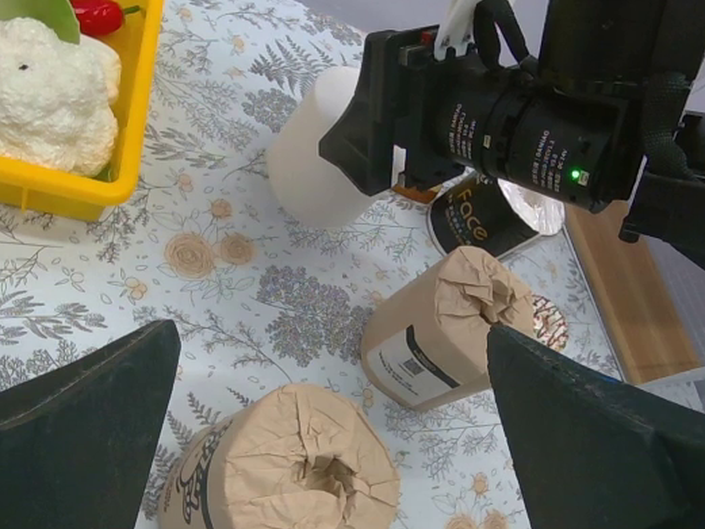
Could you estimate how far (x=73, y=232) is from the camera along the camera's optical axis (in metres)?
0.37

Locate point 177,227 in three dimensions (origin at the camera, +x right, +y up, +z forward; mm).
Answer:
(-140, 29, 421)

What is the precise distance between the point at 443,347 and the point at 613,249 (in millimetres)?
499

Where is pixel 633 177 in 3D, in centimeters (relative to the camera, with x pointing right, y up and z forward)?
(14.6, 4.5, 27.8)

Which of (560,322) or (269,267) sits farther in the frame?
(560,322)

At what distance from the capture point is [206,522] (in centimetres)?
26.7

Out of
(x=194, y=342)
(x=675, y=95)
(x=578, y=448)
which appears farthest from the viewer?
(x=194, y=342)

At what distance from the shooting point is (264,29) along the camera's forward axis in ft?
1.91

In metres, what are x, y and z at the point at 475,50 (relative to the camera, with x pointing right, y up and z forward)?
(0.074, 0.129, 0.323)

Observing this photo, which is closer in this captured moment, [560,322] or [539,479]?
[539,479]

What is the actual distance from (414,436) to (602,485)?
1.276 ft

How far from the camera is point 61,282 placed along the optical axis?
355 mm

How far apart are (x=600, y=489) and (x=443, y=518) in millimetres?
394

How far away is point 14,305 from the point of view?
0.33 meters

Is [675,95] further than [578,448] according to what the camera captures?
Yes

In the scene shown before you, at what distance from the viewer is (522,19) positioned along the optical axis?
72.6 centimetres

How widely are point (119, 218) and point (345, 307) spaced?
0.20 m

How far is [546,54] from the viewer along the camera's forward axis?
0.851 feet

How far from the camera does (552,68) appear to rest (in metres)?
0.26

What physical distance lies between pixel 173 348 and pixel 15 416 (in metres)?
0.07

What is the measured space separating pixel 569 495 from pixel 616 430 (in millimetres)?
24

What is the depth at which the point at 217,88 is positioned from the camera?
1.662 feet

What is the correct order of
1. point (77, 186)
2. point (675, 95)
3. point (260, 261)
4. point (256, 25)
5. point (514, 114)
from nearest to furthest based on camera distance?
point (675, 95), point (514, 114), point (77, 186), point (260, 261), point (256, 25)
